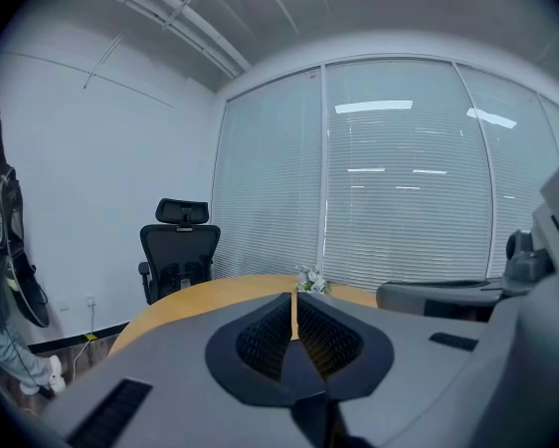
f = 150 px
distance point [231, 163] and the black office chair at [180, 244]
Around 0.82 meters.
Guess how far the black office chair at [180, 244] is from the lens.
That's 0.87 meters.
Of the two, point [231, 163] and point [303, 90], which one is farther back?
That would be point [231, 163].
Given point [217, 166] and point [253, 243], return the one farther from the camera.
Point [217, 166], I'd say.
Depth to point [177, 260], please.
Depth: 0.90 meters.
Give the depth of point [228, 156] relative to the camera.
1.31 meters or so.
How far into the scene is point [211, 141], counting from the camera?
It's roughly 1.40 meters from the lens.
